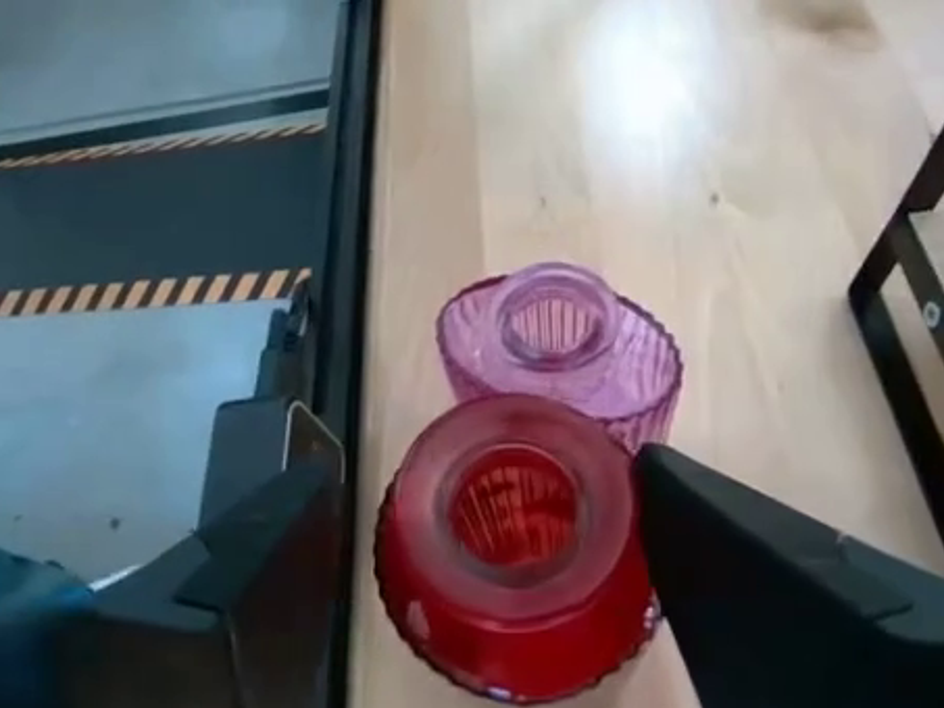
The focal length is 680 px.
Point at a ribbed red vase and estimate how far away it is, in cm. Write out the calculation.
Location: (515, 546)
Endpoints: (481, 398), (534, 701)
Span in the image = sqrt((534 - 481)**2 + (701 - 398)**2) = 308 px
Real span ~ 4.2 cm
Depth = focal length * real span / span in the image = 680 * 4.2 / 308 = 9.3 cm
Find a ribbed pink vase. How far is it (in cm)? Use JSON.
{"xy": [557, 338], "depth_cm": 17.0}
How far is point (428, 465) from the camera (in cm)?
9.8
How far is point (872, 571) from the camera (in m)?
0.07
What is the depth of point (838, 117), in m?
0.28
